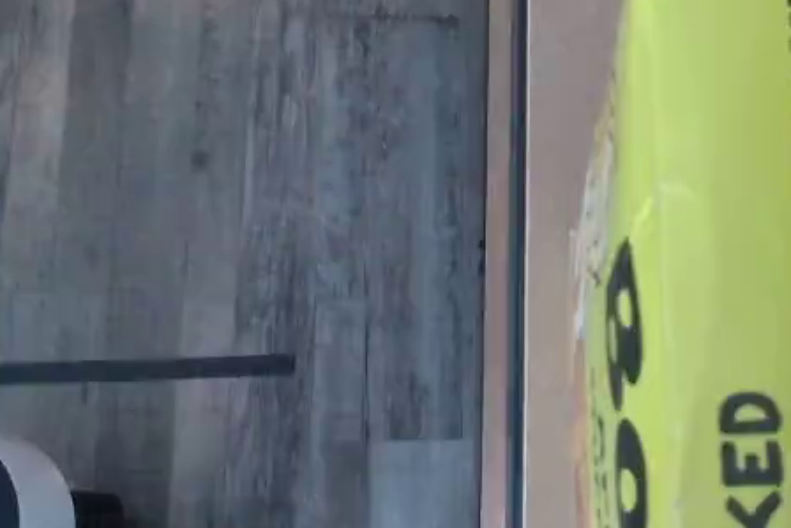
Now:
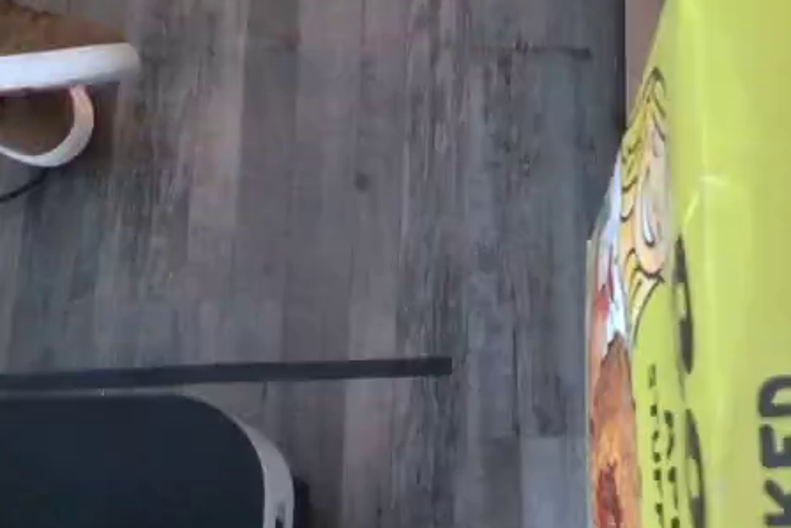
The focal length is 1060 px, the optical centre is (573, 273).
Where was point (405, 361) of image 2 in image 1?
[242, 359]
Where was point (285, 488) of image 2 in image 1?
[59, 516]
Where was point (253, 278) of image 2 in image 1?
[74, 267]
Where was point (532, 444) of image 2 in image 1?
[382, 448]
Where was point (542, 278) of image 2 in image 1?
[399, 267]
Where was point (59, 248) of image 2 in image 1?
out of view
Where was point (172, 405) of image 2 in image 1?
out of view
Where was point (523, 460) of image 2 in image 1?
[372, 466]
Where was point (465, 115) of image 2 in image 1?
[317, 88]
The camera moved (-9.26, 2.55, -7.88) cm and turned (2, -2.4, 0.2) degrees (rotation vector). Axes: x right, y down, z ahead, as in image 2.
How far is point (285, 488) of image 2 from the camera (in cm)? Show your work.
Match in image 1: (59, 516)
Lens distortion: small
Without the rotation = (59, 516) rotated by (-2, 2.4, -0.2) degrees = (110, 552)
Parallax in x = 110 - 285 = -175 px
Pixels from centre = 110 - 573 = -463 px
Depth = (focal length * move right - pixels from centre * move ahead) / parallax = (1060 * (-9.26) - (-463) * (-7.88)) / (-175) = (-9815.6 - 3648.44) / (-175) = -13464.04 / (-175) = 76.9 cm
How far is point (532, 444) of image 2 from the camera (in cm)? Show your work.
Match in image 1: (382, 448)
Lens distortion: small
Without the rotation = (382, 448) rotated by (-2, 2.4, -0.2) degrees = (427, 486)
Parallax in x = 427 - 532 = -105 px
Pixels from centre = 427 - 573 = -146 px
Depth = (focal length * move right - pixels from centre * move ahead) / parallax = (1060 * (-9.26) - (-146) * (-7.88)) / (-105) = (-9815.6 - 1150.48) / (-105) = -10966.08 / (-105) = 104.4 cm
